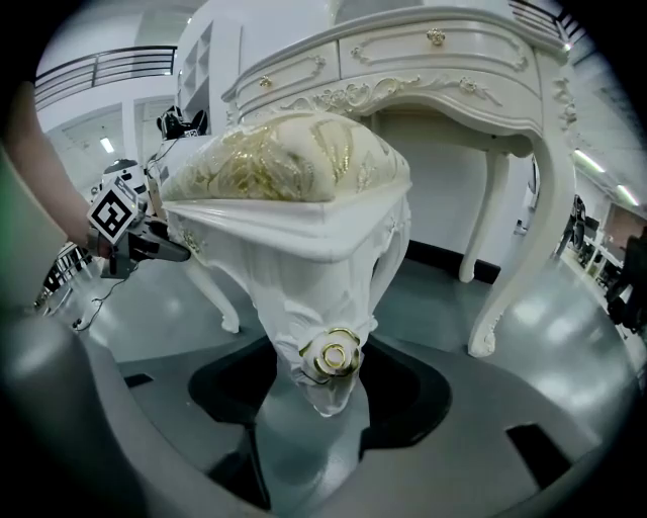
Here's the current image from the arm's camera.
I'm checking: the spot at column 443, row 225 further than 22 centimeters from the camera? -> yes
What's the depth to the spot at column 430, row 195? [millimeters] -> The spot at column 430, row 195 sits about 334 millimeters away.
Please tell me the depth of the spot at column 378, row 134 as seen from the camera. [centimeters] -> Close to 33.1 centimeters.
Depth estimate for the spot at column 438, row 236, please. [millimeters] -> It's 365 millimeters away.
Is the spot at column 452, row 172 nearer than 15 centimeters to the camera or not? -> no
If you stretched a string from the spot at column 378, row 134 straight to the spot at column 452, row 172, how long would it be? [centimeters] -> Approximately 21.4 centimeters.
